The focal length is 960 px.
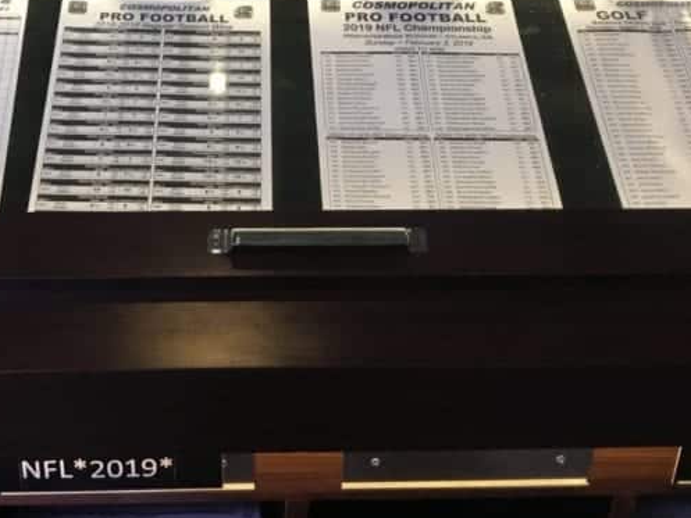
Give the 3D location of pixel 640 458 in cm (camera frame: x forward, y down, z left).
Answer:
(93, 19, -28)

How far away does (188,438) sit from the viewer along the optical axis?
833 millimetres

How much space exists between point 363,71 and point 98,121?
312 millimetres

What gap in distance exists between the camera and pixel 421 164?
3.43 feet

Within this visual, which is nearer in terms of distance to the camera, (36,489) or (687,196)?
(36,489)

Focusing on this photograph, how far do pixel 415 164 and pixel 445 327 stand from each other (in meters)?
0.25

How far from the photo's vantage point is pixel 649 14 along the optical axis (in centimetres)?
121

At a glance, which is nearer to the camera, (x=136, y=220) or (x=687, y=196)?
(x=136, y=220)

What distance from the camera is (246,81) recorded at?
1094 millimetres

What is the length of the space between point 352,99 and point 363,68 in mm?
51

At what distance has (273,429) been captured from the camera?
84 cm

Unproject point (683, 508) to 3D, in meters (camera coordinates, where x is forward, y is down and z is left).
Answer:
(1.12, 0.28, -0.38)

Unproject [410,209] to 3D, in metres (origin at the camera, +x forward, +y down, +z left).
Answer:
(0.99, -0.05, -0.07)

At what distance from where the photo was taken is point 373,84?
1.11 meters

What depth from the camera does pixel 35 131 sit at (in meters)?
1.03

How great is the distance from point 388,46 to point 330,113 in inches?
5.2

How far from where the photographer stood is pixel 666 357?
0.85 m

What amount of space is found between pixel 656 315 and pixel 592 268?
0.07 meters

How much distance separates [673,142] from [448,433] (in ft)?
1.50

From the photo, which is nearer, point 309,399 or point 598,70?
point 309,399

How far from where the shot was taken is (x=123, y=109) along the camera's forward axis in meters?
1.06
